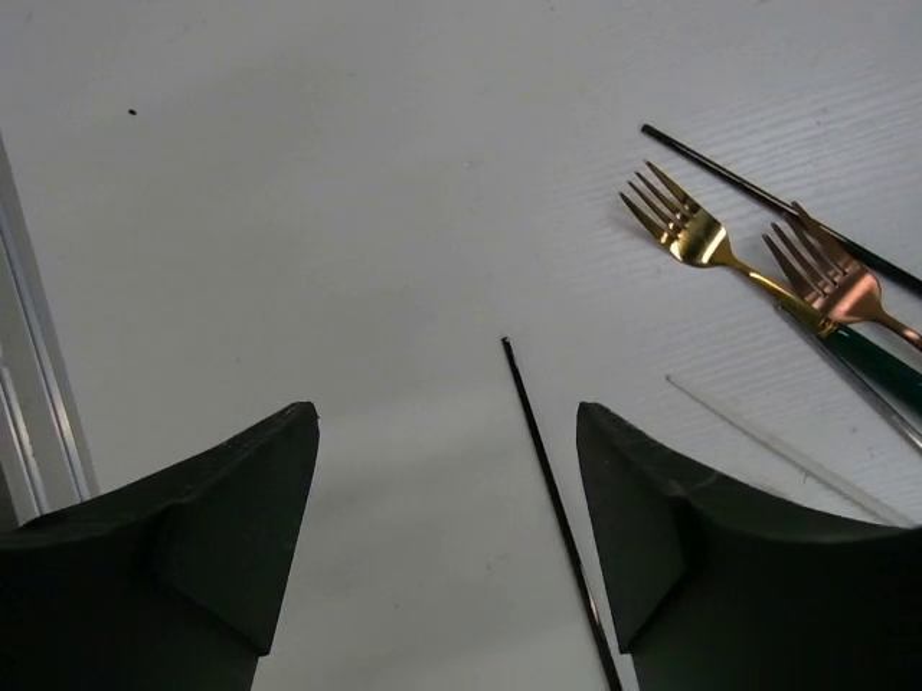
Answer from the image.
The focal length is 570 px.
> From the wrist camera's view, on which side of the gripper, left or right, could another object sit while sharing the pale stick at pixel [785, 449]'s side?
right
> Gripper's trailing side when heading for the pale stick at pixel [785, 449], camera view: left or right?
left
> Using screen coordinates where y increases downward, is the dy needed to move a cursor from the yellow-gold fork at pixel [692, 231] to the pale stick at pixel [785, 449] negative or positive?
positive
> Which direction, right or left as seen by the camera, moves the lone chopstick at pixel [555, 504] horizontally farther from the rose-gold fork at pixel [836, 281]?
left
> Which side of the rose-gold fork at pixel [836, 281] is its near side to the gripper, right or left, as the camera sees it?
left
> Which of the rose-gold fork at pixel [836, 281] or the pale stick at pixel [785, 449] survives longer if the picture is cropped upward from its bottom?
the rose-gold fork
